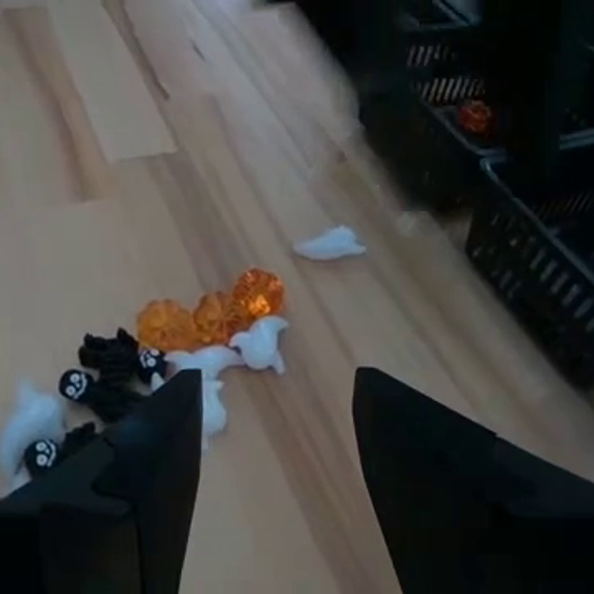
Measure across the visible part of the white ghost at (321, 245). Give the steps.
Actual size ≈ 3.2 cm
Endpoints: (294, 250), (357, 239)
Size in pixels = sqrt((357 - 294)^2 + (250 - 239)^2) = 64 px
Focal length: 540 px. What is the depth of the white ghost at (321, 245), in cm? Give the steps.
Depth = focal length * actual size / size in pixels = 540 * 3.2 / 64 = 27.0 cm
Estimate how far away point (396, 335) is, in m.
0.249
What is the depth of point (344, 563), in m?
0.185
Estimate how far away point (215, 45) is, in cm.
38.5
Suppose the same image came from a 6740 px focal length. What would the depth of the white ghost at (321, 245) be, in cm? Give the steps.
Depth = focal length * actual size / size in pixels = 6740 * 3.2 / 64 = 337.0 cm
